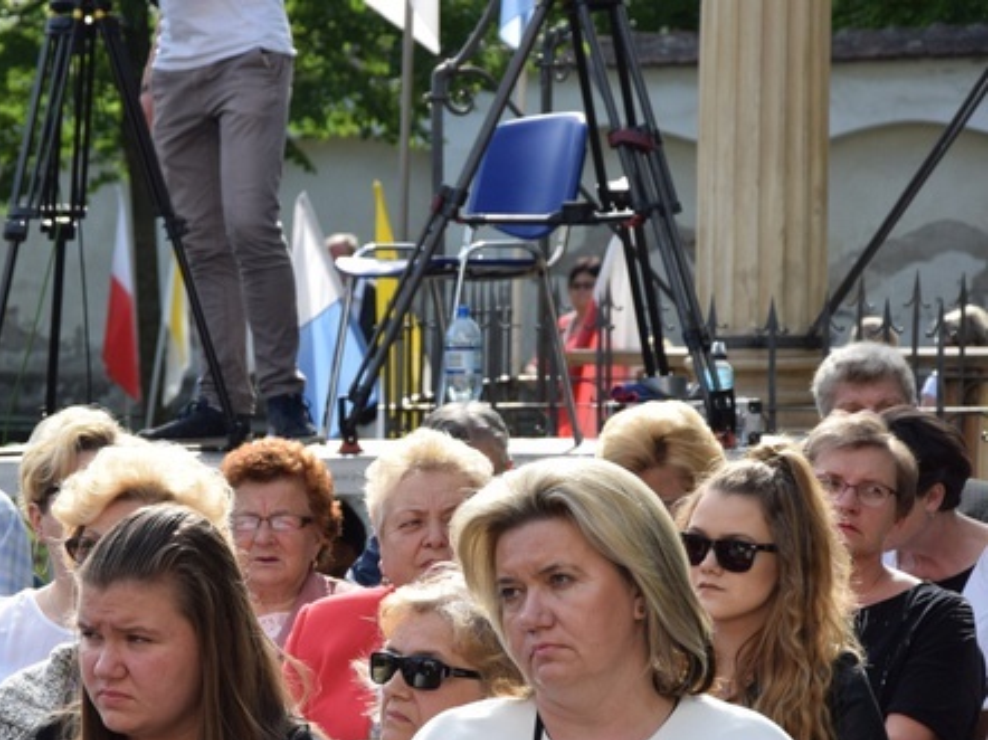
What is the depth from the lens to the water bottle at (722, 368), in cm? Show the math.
Edge pixels: (721, 340), (724, 391)
Real span parallel to the image plane ≈ 16.9 cm
Span in the image = √((724 - 721)² + (391 - 340)²) = 51 px
Focal length ≈ 5390 px
Depth = focal length × real span / span in the image = 5390 × 16.9 / 51 = 1786.1 cm
